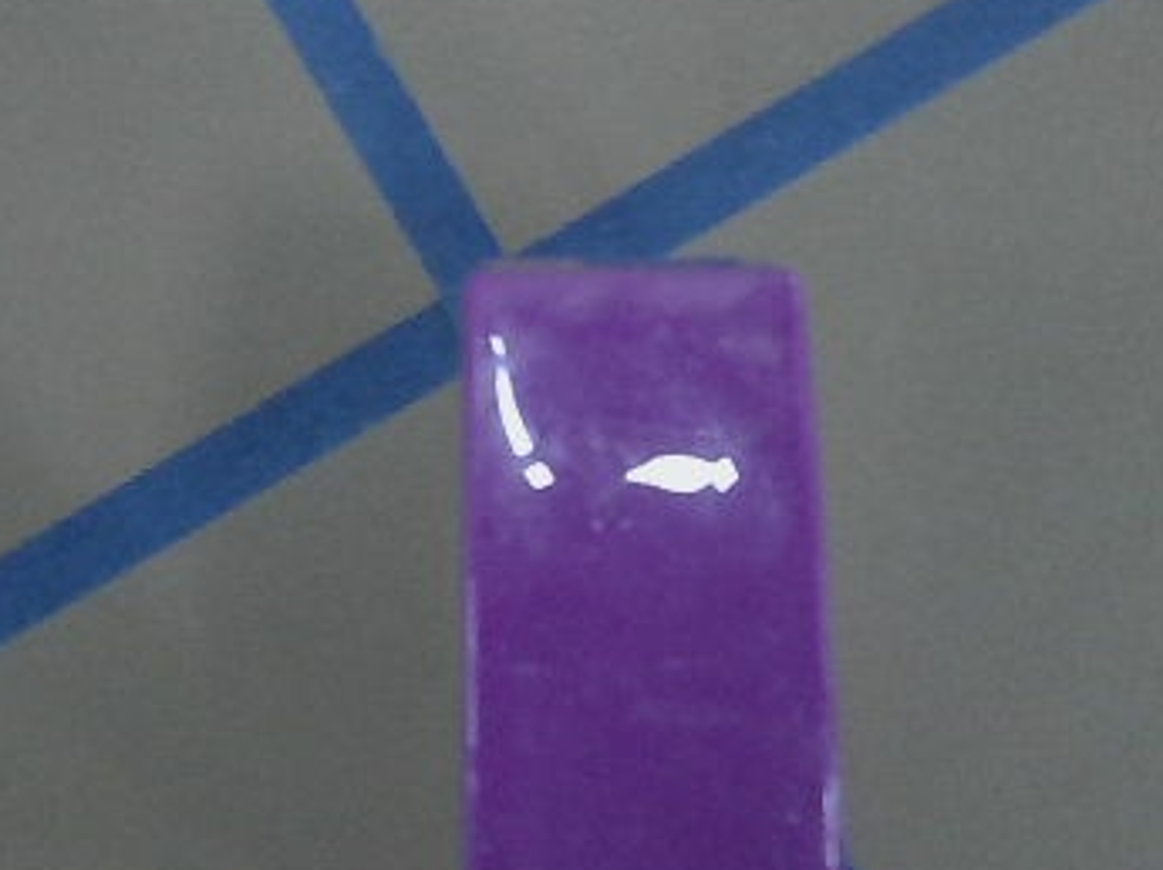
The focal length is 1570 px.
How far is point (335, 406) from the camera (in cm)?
20.3
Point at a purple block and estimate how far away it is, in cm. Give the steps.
Location: (652, 716)
Edge pixels: (469, 649), (823, 645)
Size in the image = sqrt((823 - 469)^2 + (649 - 645)^2) = 354 px
Actual size ≈ 3.1 cm
Depth = focal length * actual size / size in the image = 1570 * 3.1 / 354 = 13.7 cm
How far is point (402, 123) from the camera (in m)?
0.206
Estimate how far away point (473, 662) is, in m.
0.139
